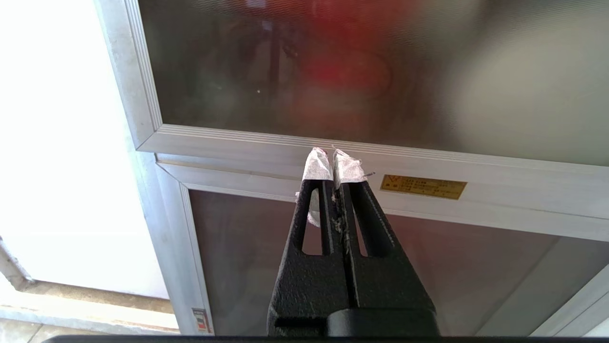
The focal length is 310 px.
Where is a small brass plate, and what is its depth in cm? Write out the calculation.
Location: (423, 186)
Edges: (381, 183), (463, 191)
Apparent span = √((463 - 381)² + (191 - 183)²) = 82 px
True span ≈ 8.9 cm
Distance = focal length · true span / apparent span = 310 · 8.9 / 82 = 33.6 cm
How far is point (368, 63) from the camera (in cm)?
27.8
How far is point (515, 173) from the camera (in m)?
0.31
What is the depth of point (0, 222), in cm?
81.2
